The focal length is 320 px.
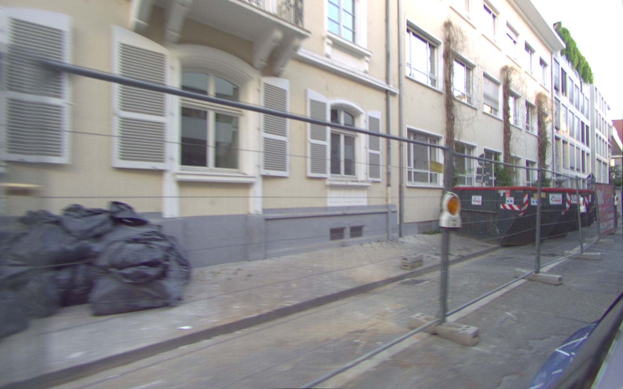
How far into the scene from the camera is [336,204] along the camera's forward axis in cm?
890

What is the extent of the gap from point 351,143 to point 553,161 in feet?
78.5

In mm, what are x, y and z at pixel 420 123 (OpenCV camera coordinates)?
(4311, -2462, 12312)

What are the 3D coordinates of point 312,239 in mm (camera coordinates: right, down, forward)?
(133, 1201, 8290)

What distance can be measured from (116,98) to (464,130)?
560 inches

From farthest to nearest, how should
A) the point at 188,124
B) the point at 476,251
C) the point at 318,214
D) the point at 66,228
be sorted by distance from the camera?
the point at 188,124 > the point at 476,251 > the point at 318,214 > the point at 66,228

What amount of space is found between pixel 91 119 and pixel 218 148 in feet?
10.3

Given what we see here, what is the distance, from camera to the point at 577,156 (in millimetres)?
32159

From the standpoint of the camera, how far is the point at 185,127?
35.5 feet

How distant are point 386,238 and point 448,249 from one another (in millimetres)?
1938

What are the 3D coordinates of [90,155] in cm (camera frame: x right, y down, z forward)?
(-350, -56, 520)

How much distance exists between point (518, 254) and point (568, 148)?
94.2ft

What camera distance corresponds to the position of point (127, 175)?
18.2 feet

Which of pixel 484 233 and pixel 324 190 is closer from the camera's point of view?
pixel 324 190

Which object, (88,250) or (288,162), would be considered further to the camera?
(288,162)

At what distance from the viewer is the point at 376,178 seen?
1011 centimetres

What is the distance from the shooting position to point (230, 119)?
7804 mm

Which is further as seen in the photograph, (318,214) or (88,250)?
(318,214)

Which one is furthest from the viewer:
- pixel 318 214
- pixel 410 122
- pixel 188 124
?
pixel 410 122

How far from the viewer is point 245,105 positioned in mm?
1911

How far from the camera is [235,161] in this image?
25.0 feet

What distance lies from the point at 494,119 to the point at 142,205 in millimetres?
17922

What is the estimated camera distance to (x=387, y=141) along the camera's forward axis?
10618 mm
